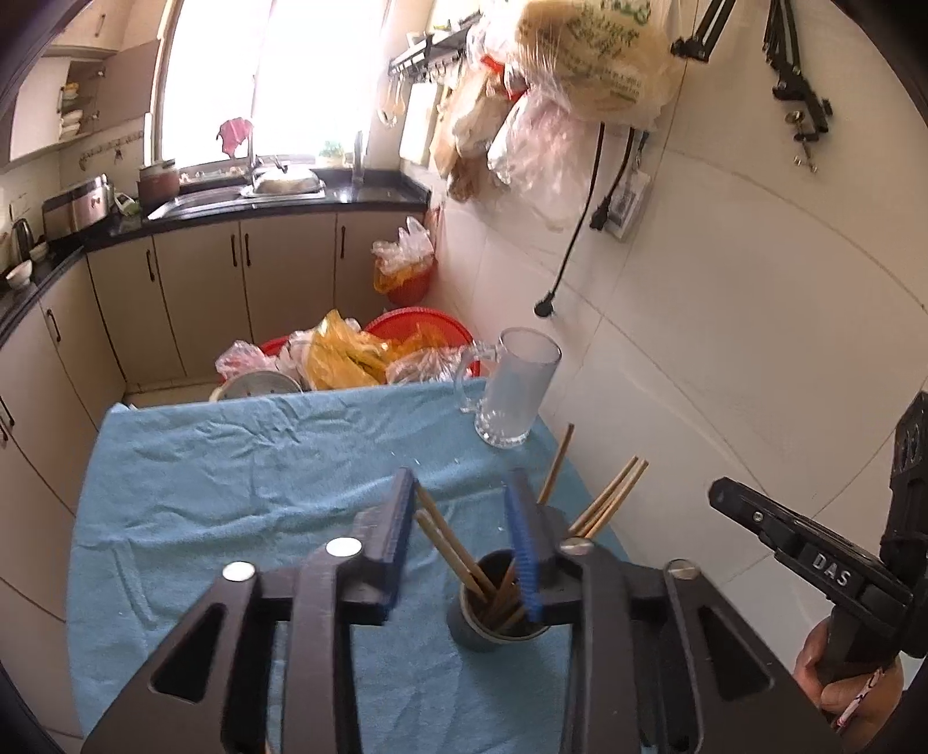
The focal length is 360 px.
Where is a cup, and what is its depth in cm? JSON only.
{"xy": [526, 357], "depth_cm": 44.9}
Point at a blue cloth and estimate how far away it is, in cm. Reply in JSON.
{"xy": [188, 490], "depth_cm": 32.3}
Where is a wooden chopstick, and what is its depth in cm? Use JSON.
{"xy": [468, 561], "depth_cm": 23.5}
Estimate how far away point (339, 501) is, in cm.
37.1
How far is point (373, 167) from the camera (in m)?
1.443
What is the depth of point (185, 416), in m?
0.396
